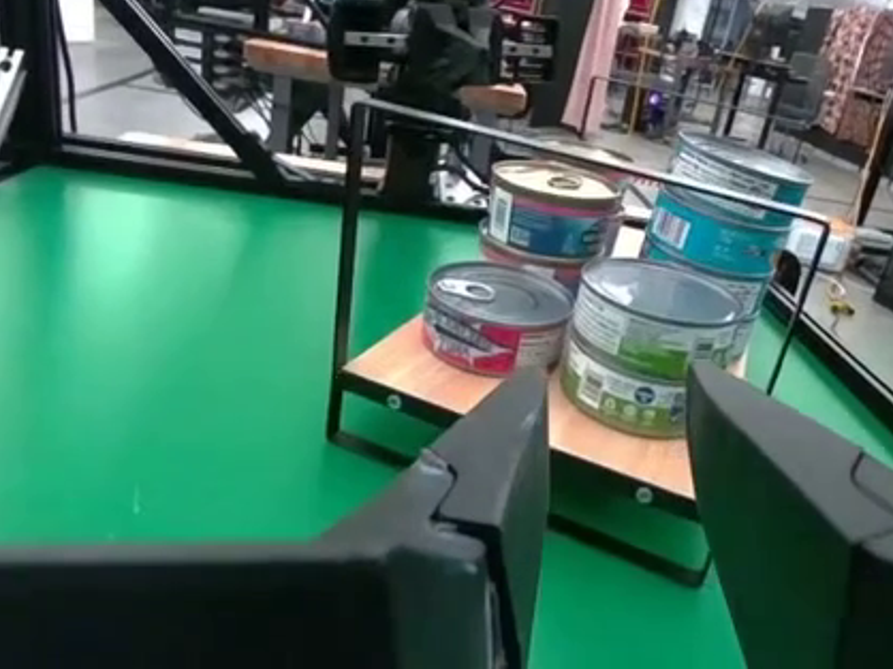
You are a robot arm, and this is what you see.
Straight-line distance, gripper fingertips to the green-and-white labelled tuna tin seen at (654, 317)? I need it in inches.
8.9 in.

